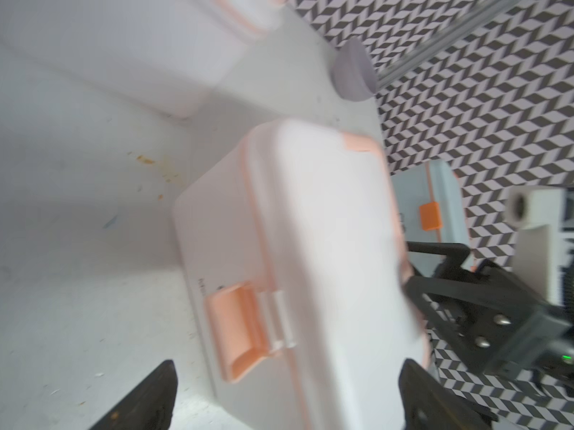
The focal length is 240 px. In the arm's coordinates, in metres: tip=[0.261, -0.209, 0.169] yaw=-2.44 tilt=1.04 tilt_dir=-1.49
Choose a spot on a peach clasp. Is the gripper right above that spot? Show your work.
Peach clasp: pixel (238, 332)
Spot straight below the gripper: (141, 335)
Error right in the picture ≈ 0.016 m
Error up in the picture ≈ 0.008 m
Picture right, in the arm's axes = (cos(yaw), sin(yaw)) = (cos(-2.44), sin(-2.44)) = (-0.764, -0.645)
Picture up, in the arm's axes = (-sin(yaw), cos(yaw)) = (0.645, -0.764)
Move = error right × picture right + error up × picture up = 0.016 × (-0.764, -0.645) + 0.008 × (0.645, -0.764) = (-0.007, -0.016) m
Target = tip + move = (0.261, -0.209) + (-0.007, -0.016) = (0.254, -0.225) m
Length of the move = √((-0.007)² + (-0.016)²) = 0.017 m
Lined up (within 0.02 m)? 0.017 < 0.02, so yes
